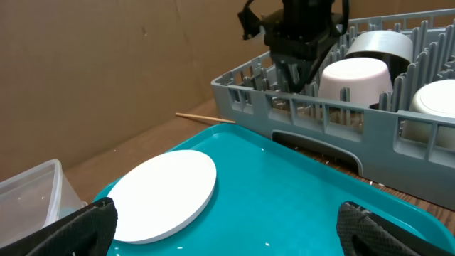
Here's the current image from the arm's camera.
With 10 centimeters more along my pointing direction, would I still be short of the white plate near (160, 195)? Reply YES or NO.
YES
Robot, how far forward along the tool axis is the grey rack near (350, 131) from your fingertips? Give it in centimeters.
Approximately 20.4 centimeters
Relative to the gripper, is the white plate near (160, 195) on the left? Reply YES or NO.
YES
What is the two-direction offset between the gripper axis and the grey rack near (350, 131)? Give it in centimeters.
16.3 centimeters right, 6.6 centimeters down
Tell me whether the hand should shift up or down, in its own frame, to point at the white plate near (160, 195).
Down
